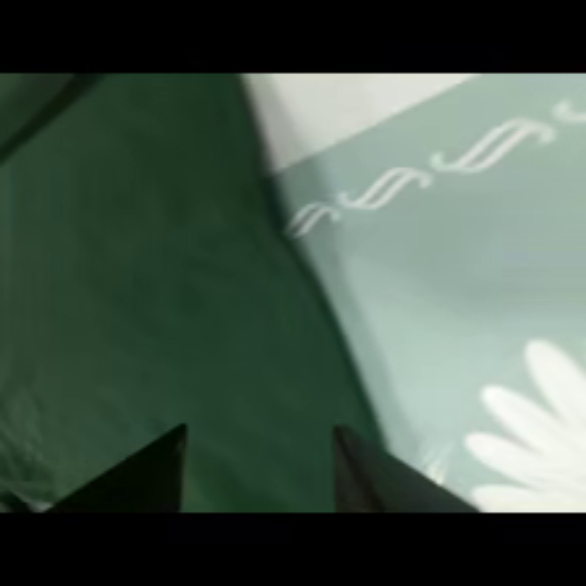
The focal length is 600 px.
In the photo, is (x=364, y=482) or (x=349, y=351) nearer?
(x=364, y=482)

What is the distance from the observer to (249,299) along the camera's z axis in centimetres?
25.6

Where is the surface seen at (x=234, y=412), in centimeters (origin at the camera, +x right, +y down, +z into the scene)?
(-1.0, 4.3, 29.5)

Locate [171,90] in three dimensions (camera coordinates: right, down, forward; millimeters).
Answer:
(-33, -94, 238)

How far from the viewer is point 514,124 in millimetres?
162

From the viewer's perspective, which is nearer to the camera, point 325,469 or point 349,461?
point 349,461

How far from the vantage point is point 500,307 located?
0.185m

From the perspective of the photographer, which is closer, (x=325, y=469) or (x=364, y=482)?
(x=364, y=482)

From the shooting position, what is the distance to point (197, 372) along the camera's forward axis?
0.302 meters

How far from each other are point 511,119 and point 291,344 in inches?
4.78

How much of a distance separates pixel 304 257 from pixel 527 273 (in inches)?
3.19

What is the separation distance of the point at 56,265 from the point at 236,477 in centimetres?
16.1

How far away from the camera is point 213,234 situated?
0.839 feet

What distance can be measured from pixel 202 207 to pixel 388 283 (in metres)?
0.089

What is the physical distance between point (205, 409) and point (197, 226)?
100 millimetres

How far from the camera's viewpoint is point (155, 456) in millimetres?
164

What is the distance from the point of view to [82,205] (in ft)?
1.018

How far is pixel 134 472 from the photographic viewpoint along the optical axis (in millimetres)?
153

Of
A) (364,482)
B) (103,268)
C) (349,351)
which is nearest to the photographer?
(364,482)

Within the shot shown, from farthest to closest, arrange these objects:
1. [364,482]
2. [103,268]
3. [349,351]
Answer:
[103,268], [349,351], [364,482]

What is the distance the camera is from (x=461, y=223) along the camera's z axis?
0.182 metres

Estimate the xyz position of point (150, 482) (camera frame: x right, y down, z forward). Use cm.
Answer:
(-2.6, 3.9, 14.9)

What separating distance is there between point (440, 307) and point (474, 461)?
59 mm
